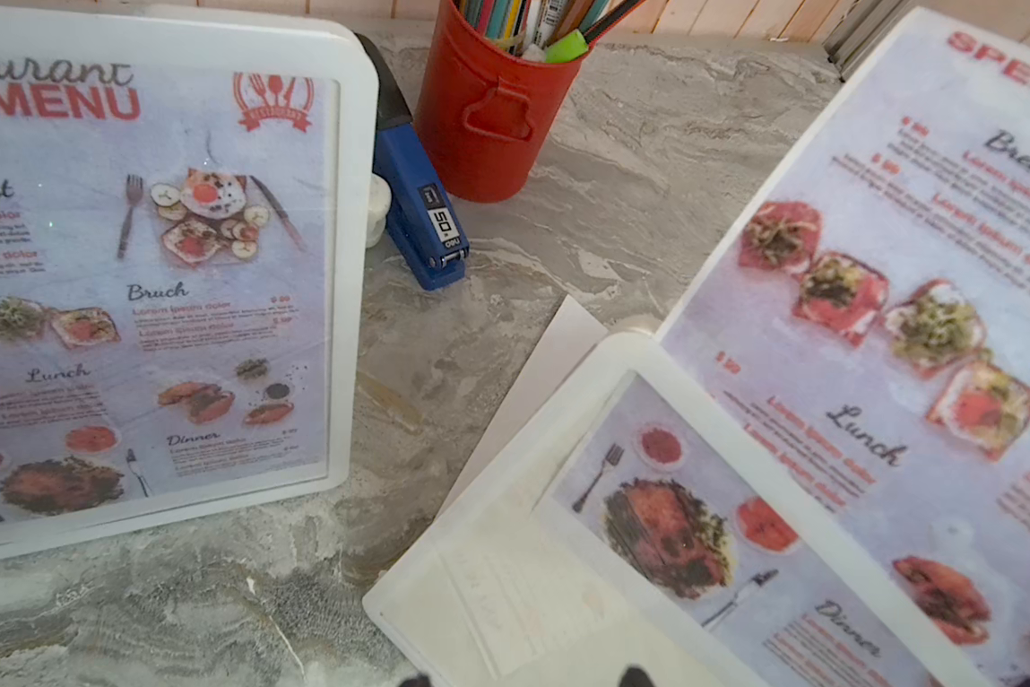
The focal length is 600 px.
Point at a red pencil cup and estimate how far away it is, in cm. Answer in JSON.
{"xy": [488, 98], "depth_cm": 34.3}
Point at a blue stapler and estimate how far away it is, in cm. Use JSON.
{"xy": [422, 224], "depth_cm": 35.7}
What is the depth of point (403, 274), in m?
0.379
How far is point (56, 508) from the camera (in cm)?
24.7
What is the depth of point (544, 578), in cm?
20.9
